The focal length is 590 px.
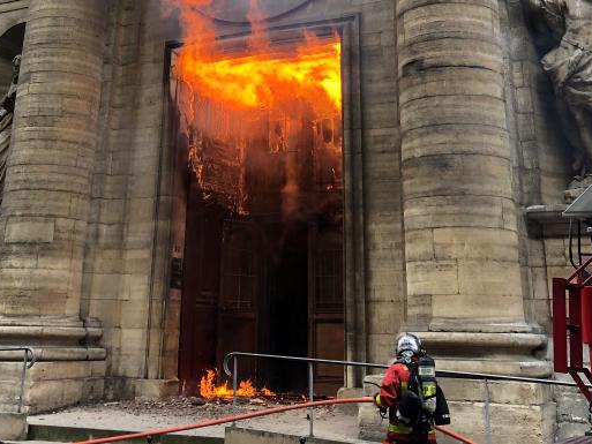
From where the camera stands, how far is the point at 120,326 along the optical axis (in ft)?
33.1

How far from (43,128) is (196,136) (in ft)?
9.38

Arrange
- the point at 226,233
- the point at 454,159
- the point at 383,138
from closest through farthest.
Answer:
the point at 454,159
the point at 383,138
the point at 226,233

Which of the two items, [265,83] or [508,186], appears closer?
[508,186]

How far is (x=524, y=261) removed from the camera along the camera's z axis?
26.8 ft

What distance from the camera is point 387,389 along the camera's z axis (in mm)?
4237

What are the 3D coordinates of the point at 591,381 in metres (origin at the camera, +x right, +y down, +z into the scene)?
(2.17, 1.17, 4.43)

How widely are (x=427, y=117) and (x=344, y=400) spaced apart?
402 cm

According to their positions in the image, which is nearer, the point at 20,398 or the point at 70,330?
the point at 20,398

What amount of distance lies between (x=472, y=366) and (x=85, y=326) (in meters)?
6.24

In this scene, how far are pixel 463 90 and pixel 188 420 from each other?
5796 millimetres

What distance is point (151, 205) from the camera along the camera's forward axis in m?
10.4

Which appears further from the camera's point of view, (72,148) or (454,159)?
(72,148)

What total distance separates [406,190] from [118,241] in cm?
528

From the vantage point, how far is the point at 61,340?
9.36 meters

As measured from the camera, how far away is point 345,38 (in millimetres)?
9874

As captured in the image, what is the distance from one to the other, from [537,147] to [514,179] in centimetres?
74

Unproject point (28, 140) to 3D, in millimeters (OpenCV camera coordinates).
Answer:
(-4590, -1405, 10025)

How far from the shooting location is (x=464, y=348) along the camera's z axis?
7.05 m

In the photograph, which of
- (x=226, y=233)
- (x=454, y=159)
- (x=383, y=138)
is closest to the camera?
(x=454, y=159)

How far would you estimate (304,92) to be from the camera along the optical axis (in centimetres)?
1345

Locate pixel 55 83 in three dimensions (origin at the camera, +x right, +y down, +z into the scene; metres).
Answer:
(-4.19, -2.42, 10.21)

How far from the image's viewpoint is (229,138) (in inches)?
516
